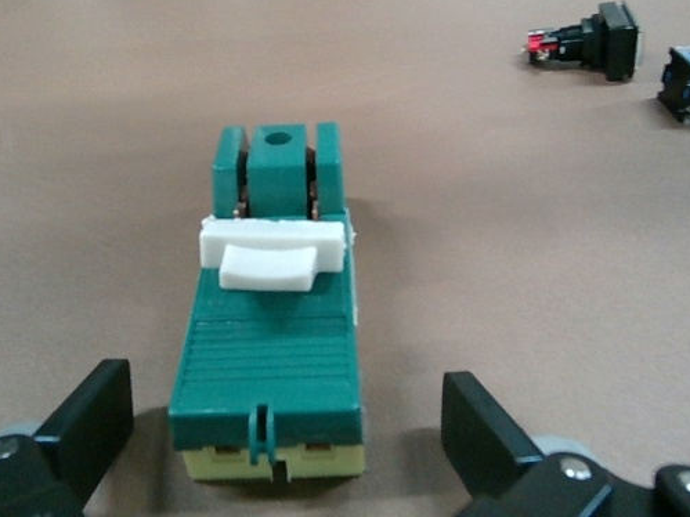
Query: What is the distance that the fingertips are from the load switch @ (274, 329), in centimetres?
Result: 4.2
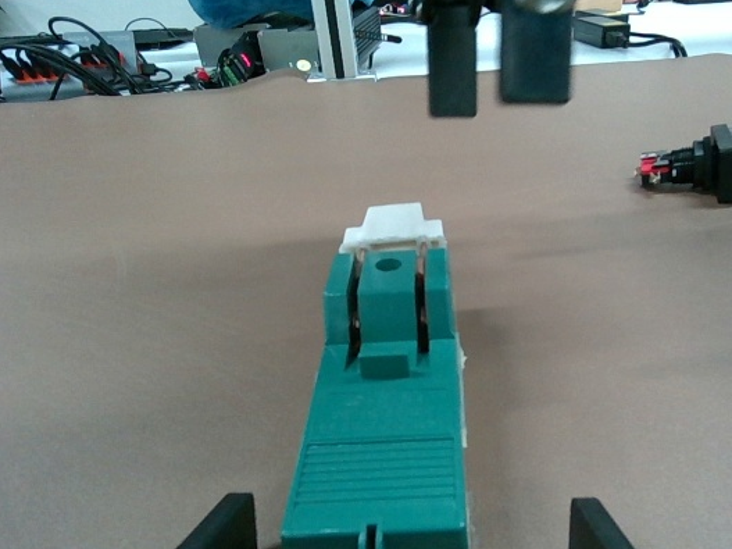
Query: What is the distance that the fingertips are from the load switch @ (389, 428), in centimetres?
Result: 4.0
